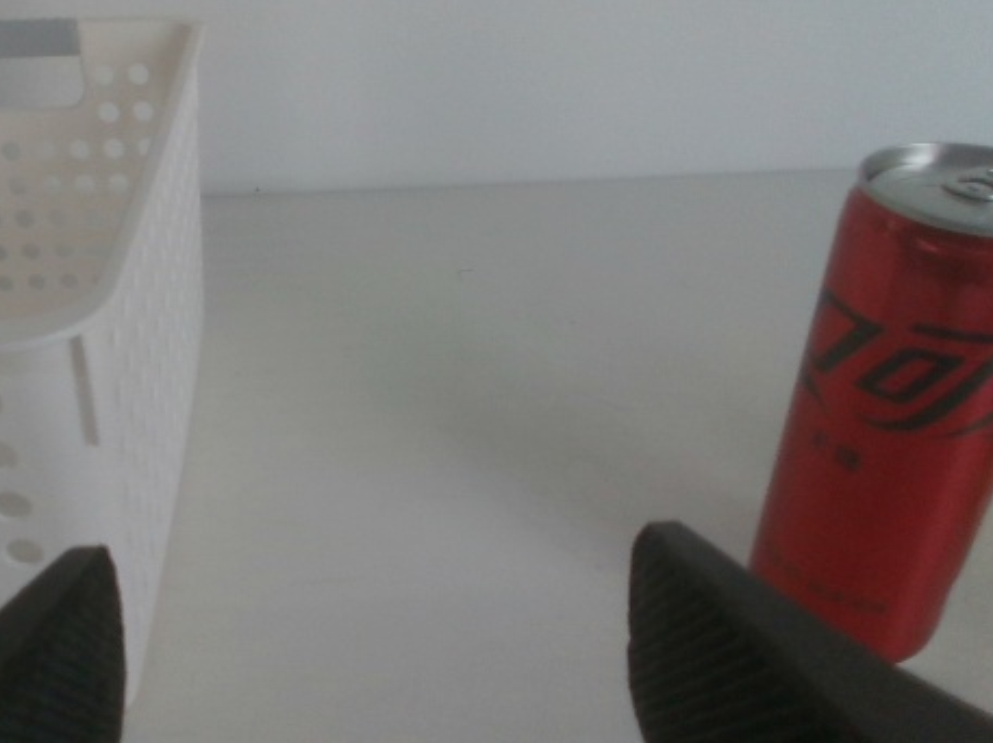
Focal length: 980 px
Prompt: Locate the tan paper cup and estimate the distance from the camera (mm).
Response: I don't see a tan paper cup.

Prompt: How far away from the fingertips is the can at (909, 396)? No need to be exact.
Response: I estimate 169 mm.

